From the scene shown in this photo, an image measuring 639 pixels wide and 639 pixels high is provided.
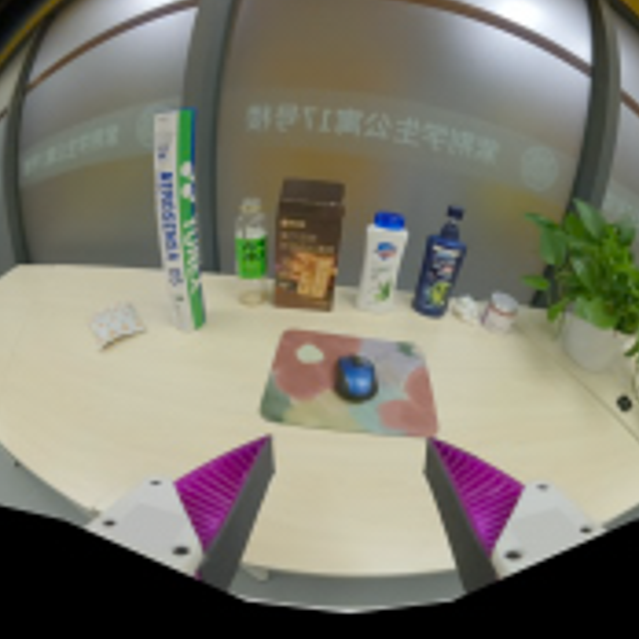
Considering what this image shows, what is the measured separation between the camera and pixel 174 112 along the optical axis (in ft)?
1.119

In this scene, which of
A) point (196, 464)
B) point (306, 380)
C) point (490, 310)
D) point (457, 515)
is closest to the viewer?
point (457, 515)

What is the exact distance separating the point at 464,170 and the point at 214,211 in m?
0.619

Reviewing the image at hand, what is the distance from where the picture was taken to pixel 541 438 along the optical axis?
397mm

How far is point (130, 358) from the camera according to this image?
0.493m

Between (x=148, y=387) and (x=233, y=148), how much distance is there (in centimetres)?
55.5

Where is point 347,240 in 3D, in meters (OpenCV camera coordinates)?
(0.067, -0.197, 0.784)

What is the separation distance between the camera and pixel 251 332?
0.579 metres

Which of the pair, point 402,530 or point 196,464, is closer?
point 402,530

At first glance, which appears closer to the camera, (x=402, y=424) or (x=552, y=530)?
(x=552, y=530)

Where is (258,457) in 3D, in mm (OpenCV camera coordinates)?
(-28, 62, 134)

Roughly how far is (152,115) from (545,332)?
113.7 centimetres

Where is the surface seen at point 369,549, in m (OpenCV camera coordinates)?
(0.048, 0.250, 0.281)

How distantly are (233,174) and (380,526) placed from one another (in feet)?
2.499

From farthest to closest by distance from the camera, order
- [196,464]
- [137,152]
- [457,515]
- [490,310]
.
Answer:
1. [137,152]
2. [490,310]
3. [196,464]
4. [457,515]

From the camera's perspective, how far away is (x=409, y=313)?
0.667 metres

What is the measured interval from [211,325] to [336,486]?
0.377 meters

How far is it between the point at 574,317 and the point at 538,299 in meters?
0.295

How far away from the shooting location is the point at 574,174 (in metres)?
0.583

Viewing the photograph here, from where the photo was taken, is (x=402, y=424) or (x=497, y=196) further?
(x=497, y=196)

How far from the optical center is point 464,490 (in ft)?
0.336

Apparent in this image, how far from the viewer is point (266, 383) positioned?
0.475 m

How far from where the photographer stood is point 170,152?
1.241 feet
